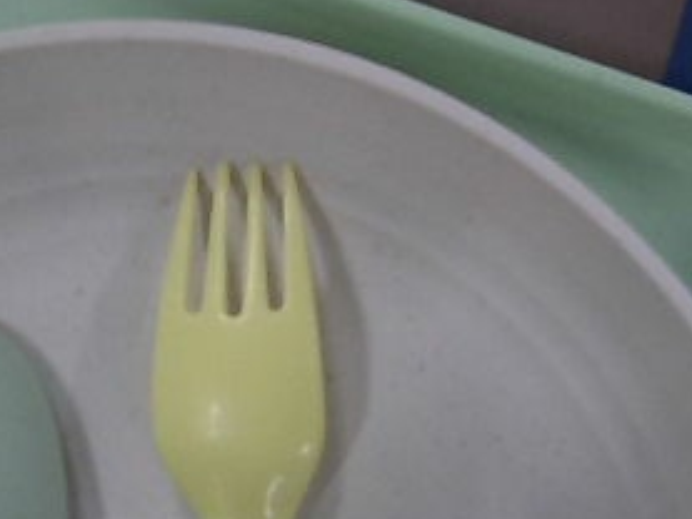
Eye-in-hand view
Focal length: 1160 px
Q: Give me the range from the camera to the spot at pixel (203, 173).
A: 183 millimetres.
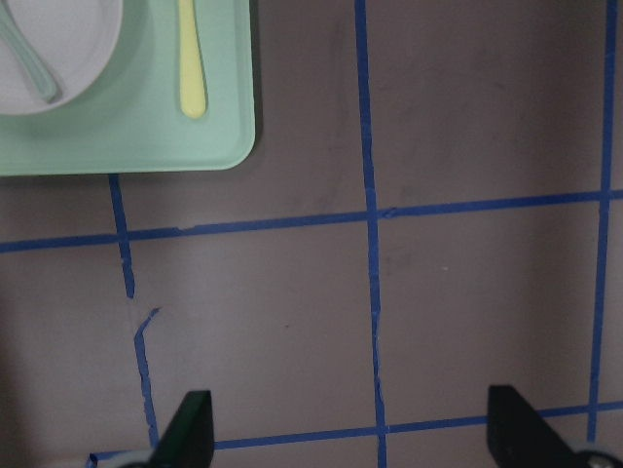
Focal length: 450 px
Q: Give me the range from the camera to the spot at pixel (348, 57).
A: 412 millimetres.
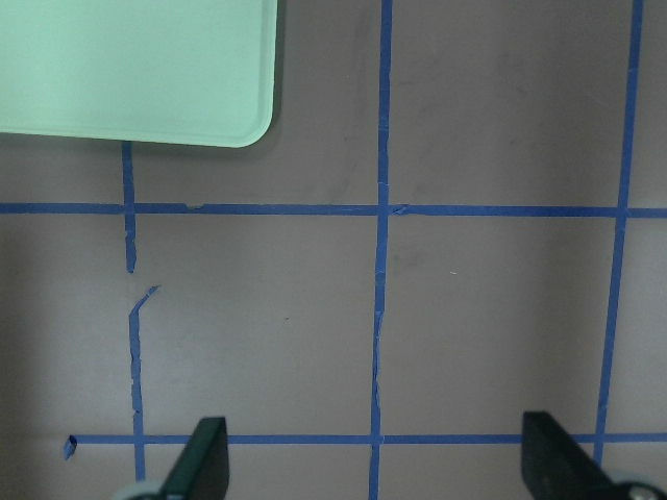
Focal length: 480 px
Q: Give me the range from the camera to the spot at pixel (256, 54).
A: 439 millimetres.
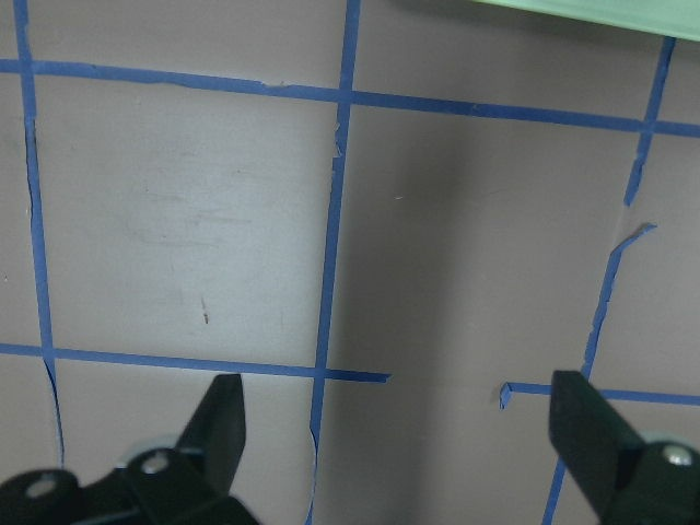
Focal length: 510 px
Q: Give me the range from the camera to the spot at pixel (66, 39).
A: 373 millimetres.
